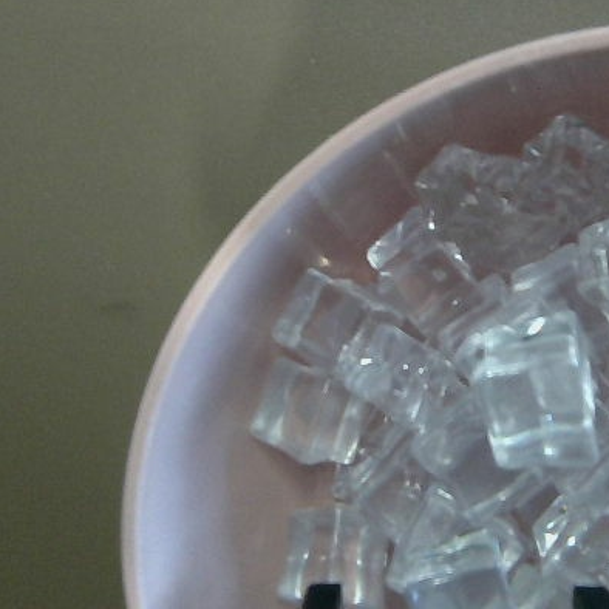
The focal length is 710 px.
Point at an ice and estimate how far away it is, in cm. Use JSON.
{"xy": [306, 416], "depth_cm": 18.4}
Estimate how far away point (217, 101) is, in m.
0.23
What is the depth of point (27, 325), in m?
0.24
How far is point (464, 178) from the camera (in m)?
0.17
